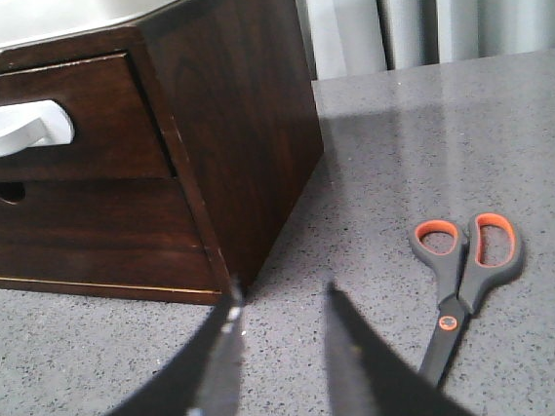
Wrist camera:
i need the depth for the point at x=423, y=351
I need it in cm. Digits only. 29.2
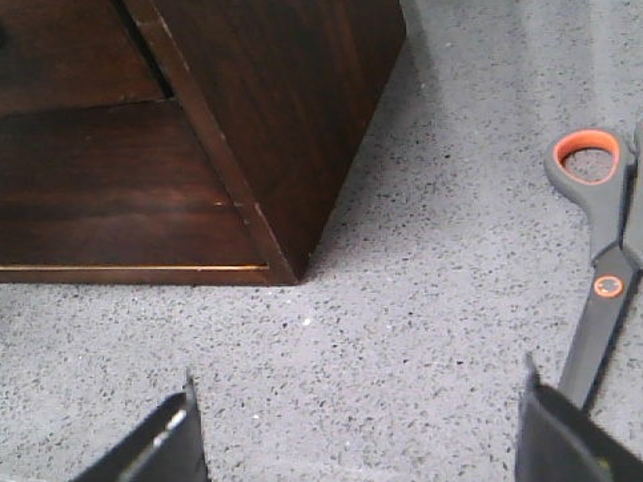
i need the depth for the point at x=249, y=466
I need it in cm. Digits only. 26.7
